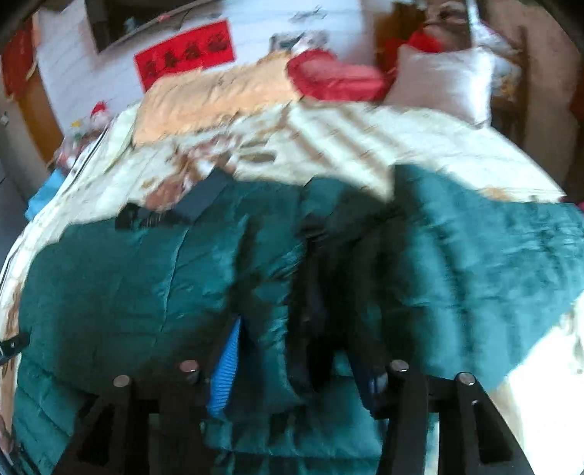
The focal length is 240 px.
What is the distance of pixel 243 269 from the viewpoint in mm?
138

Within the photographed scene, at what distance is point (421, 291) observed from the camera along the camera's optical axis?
3.84 inches

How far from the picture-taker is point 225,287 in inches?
5.54

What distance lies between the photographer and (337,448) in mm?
77

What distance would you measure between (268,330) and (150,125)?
3.107ft

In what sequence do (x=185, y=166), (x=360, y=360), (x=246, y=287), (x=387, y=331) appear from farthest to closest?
1. (x=185, y=166)
2. (x=246, y=287)
3. (x=387, y=331)
4. (x=360, y=360)

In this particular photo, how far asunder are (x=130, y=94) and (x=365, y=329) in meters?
1.383

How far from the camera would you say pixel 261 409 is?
93mm

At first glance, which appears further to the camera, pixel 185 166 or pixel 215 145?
pixel 215 145

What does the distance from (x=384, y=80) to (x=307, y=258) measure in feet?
2.857

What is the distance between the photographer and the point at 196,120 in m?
0.737

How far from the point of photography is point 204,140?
18.62 inches

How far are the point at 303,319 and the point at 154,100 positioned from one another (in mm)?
1037

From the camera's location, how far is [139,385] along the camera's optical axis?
5.8 centimetres

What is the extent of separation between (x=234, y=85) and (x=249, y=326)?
0.878 m

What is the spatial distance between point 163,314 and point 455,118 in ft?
2.240

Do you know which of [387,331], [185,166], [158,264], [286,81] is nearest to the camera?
[387,331]

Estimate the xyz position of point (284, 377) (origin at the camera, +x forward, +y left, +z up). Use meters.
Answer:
(0.091, 0.003, -0.061)

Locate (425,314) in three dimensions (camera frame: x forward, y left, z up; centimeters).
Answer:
(9.1, -6.1, -3.4)

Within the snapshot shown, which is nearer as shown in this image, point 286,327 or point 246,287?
point 286,327

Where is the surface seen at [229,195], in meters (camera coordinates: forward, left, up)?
(0.224, 0.060, 0.041)

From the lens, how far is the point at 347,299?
0.399 feet

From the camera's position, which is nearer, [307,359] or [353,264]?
[307,359]
